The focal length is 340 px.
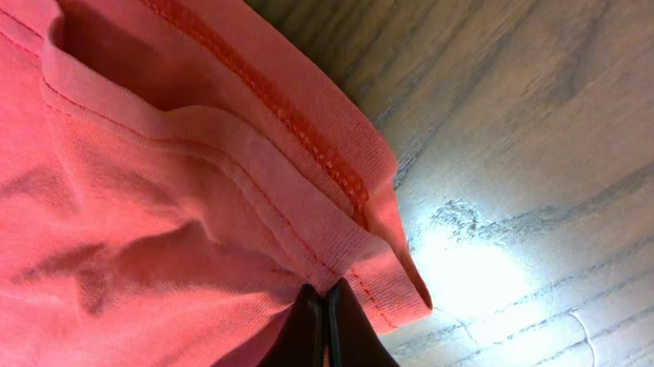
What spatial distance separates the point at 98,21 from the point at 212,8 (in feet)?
0.119

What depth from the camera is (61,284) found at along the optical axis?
130 millimetres

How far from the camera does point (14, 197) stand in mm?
120

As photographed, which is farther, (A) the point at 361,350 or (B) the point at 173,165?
(B) the point at 173,165

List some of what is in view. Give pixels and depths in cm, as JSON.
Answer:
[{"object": "stitched hem", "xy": [304, 174], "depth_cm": 10.7}]

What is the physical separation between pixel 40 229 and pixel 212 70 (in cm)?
9.0

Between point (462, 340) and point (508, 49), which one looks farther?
point (462, 340)

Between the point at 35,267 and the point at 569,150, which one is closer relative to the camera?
the point at 569,150

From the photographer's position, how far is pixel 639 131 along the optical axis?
0.105 m

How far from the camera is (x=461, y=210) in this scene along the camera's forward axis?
4.55 inches

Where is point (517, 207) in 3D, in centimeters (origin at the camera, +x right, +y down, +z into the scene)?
(6.4, 0.8, 11.5)

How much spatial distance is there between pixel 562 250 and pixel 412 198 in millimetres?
57

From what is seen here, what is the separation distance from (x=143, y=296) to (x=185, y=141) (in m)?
0.060

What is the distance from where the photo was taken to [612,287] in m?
0.123

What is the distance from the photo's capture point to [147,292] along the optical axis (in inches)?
4.78

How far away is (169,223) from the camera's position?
11.8 cm

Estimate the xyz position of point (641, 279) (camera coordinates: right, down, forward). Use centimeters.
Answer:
(11.2, 3.4, 12.2)

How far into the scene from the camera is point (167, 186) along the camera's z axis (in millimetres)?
112
